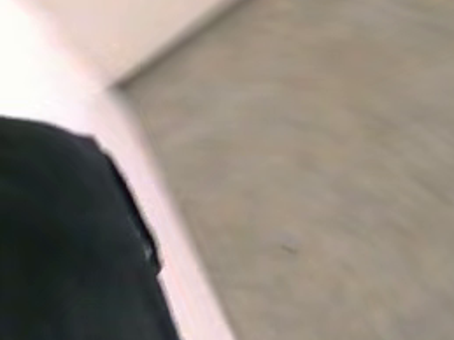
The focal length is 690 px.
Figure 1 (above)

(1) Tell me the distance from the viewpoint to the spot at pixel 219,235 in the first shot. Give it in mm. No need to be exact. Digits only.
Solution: 825
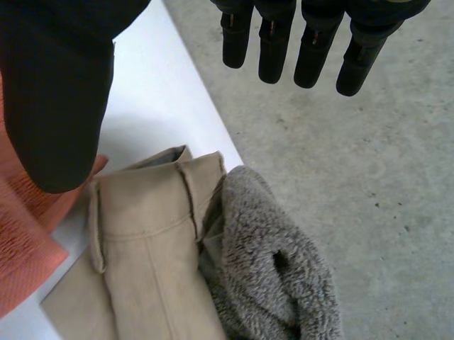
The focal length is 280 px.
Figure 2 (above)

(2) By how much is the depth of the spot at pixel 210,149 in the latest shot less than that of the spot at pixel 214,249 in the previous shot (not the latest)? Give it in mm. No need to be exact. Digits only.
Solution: 368
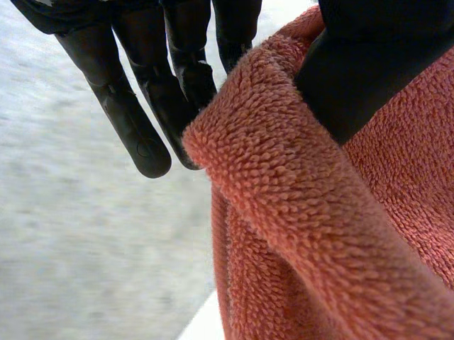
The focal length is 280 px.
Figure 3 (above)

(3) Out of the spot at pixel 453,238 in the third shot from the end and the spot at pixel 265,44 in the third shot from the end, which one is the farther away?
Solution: spot at pixel 265,44 in the third shot from the end
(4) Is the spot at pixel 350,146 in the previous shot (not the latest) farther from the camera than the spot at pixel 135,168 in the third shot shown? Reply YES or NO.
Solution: NO
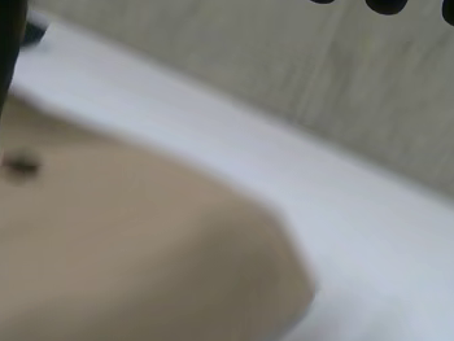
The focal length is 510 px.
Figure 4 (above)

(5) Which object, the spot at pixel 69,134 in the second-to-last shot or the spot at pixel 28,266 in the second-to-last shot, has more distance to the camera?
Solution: spot at pixel 69,134 in the second-to-last shot
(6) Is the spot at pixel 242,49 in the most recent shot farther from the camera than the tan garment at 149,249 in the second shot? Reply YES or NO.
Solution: YES
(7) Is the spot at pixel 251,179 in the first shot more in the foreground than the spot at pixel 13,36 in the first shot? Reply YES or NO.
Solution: NO
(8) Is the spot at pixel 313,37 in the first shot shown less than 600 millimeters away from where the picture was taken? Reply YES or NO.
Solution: NO
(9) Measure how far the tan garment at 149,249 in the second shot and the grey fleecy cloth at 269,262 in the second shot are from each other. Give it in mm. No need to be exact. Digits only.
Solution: 68
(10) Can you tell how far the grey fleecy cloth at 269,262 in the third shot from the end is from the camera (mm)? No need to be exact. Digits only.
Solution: 128
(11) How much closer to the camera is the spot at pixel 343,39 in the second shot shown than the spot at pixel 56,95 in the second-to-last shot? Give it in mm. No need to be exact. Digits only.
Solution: 163
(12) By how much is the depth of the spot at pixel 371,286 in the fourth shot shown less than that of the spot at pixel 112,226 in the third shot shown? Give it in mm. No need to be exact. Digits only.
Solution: 238
